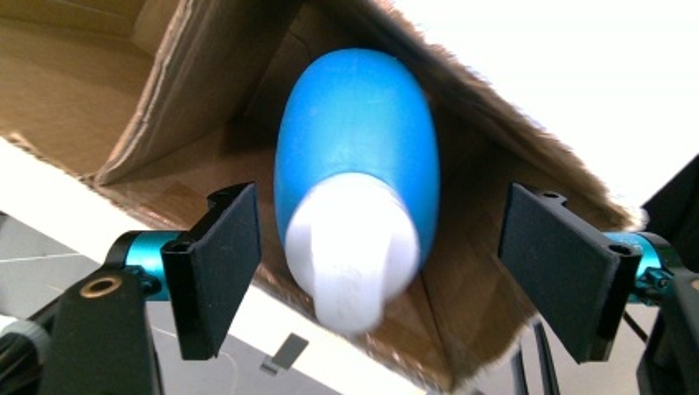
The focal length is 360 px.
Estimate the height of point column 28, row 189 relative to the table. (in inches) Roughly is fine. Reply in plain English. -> Relative to the table, the height of point column 28, row 189 is 0 inches.
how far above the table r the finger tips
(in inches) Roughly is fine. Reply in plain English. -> The fingertips are 7 inches off the table.
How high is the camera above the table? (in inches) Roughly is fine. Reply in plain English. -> The camera is 11 inches above the table.
